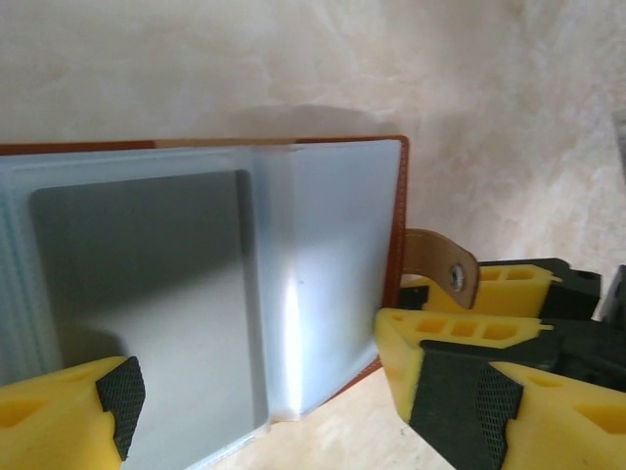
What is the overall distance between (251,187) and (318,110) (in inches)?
1.69

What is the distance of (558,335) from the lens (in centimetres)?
11.3

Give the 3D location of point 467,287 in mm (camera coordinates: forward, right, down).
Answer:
(137, 57, 18)

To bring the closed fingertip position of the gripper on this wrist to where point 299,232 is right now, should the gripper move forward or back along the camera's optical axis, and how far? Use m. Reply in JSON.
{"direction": "forward", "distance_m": 0.024}

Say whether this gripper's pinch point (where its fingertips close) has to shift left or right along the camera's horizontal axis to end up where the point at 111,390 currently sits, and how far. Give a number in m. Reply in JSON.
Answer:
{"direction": "left", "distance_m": 0.042}

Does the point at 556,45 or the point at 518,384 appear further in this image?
the point at 556,45

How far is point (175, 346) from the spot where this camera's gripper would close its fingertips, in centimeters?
4.2

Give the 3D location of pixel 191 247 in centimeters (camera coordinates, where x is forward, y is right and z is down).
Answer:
(10.6, -3.2, 0.2)

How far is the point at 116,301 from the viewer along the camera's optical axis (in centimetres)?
9.7

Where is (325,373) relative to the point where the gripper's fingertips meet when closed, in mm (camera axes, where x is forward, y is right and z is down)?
(47, 6, 15)

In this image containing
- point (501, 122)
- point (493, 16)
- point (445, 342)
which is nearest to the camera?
point (445, 342)

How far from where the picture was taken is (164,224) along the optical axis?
0.100m

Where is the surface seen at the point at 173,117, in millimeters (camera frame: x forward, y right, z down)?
(107, -37, -34)

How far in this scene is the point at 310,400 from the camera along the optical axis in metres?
0.138

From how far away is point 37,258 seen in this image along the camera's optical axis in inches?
3.34

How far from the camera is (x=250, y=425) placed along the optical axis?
13.6cm

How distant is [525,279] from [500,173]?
0.089m

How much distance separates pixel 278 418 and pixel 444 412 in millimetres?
59

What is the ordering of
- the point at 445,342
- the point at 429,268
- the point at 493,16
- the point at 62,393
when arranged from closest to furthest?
1. the point at 62,393
2. the point at 445,342
3. the point at 429,268
4. the point at 493,16

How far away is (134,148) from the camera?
10.2 cm

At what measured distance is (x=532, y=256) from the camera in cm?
26.4

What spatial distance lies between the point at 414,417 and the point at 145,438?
0.089 m

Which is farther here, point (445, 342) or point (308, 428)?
point (308, 428)

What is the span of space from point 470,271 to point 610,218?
31.4 cm

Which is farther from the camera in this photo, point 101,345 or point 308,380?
point 308,380

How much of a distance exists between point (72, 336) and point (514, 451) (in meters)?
0.102

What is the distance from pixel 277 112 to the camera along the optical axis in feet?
0.415
